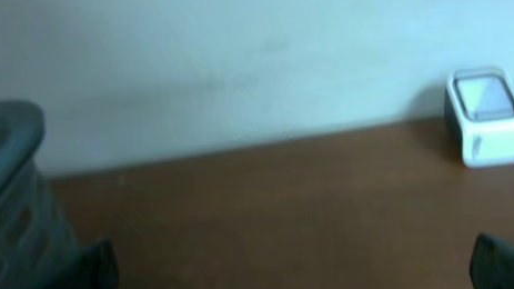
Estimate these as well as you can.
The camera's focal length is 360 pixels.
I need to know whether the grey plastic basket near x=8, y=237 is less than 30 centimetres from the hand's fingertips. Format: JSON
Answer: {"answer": true}
